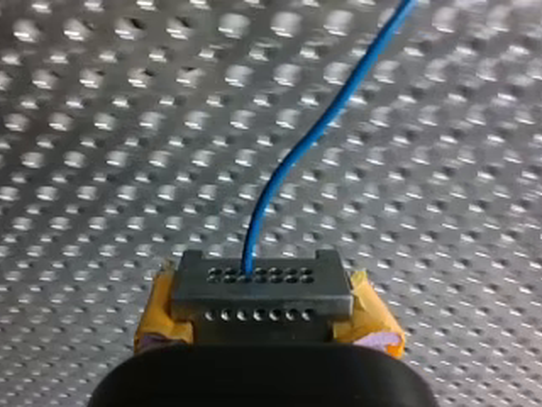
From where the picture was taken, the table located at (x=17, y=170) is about 10in away.
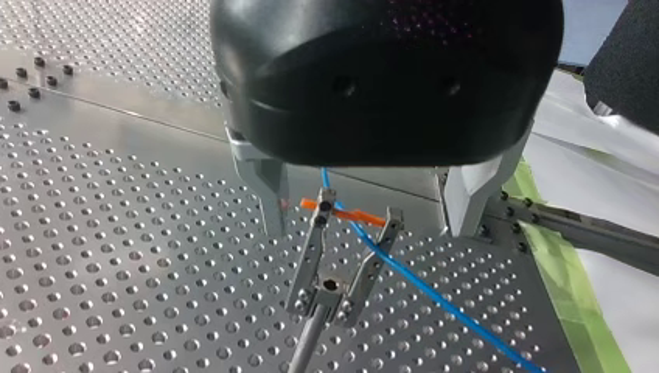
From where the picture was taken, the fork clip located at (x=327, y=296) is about 8in away.
